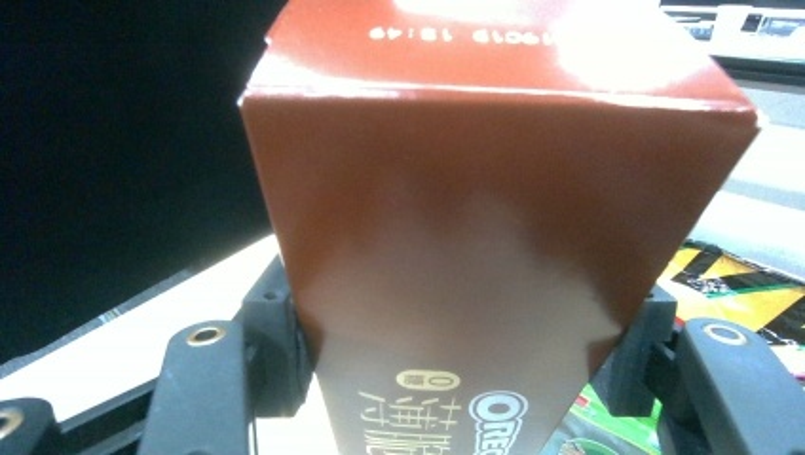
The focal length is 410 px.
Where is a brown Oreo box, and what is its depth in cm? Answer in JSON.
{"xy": [498, 141], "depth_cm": 4.5}
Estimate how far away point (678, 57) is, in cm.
4.9
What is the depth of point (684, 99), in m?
0.042
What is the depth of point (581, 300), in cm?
6.4
